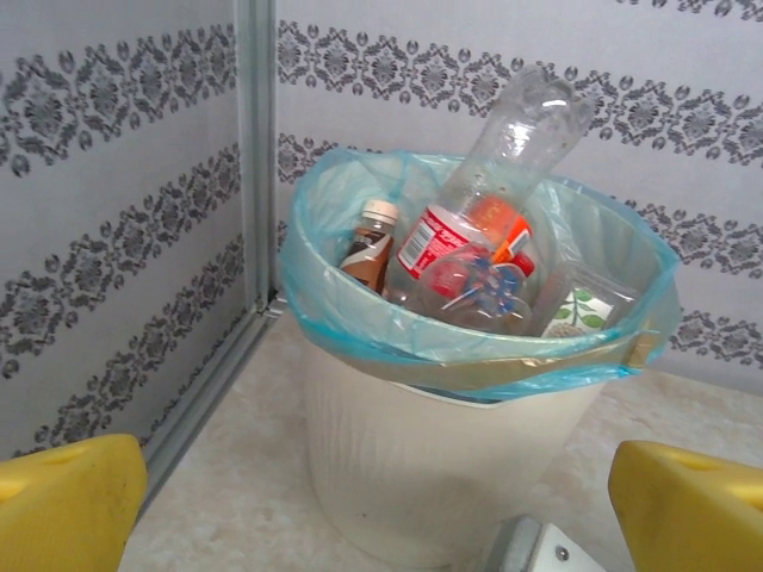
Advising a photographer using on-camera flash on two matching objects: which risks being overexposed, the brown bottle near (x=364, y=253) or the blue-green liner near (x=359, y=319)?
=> the blue-green liner
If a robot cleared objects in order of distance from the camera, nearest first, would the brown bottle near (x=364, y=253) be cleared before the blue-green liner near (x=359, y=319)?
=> no
